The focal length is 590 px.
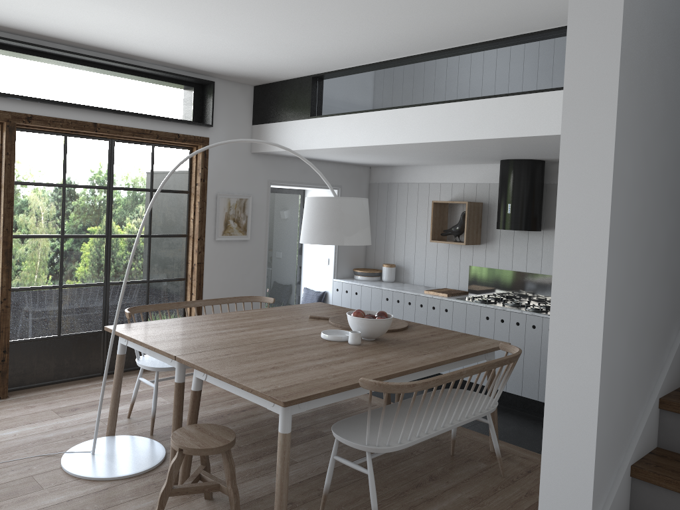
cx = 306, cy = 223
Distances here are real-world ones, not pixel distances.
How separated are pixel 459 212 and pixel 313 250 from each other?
1.90 metres

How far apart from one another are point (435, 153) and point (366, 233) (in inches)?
82.8

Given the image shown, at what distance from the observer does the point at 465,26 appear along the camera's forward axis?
385 centimetres

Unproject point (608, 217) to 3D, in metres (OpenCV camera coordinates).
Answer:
(0.97, -0.02, 1.88)

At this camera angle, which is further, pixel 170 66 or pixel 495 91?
pixel 170 66

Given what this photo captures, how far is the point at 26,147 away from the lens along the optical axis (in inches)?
188

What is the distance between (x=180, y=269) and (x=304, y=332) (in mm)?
2171

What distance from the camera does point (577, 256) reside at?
1949mm

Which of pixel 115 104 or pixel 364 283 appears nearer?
pixel 115 104

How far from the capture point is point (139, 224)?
549cm

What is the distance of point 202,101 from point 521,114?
10.3 feet

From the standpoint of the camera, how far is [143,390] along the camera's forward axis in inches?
196

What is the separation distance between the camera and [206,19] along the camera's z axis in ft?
13.0

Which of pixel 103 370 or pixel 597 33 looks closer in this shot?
pixel 597 33

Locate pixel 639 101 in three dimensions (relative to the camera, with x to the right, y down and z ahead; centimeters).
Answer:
(113, -42, 199)

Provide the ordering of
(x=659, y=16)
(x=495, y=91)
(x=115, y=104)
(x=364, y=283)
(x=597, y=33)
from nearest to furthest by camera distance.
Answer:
(x=597, y=33), (x=659, y=16), (x=495, y=91), (x=115, y=104), (x=364, y=283)

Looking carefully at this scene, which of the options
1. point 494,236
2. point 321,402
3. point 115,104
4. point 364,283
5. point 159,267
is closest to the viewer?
point 321,402

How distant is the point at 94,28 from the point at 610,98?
3616 mm

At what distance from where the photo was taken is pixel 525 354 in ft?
17.4

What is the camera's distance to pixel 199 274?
579cm

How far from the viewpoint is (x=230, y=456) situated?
114 inches

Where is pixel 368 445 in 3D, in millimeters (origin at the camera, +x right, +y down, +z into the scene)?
(313, 1093, 2894)

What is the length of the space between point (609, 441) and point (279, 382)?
1.47m
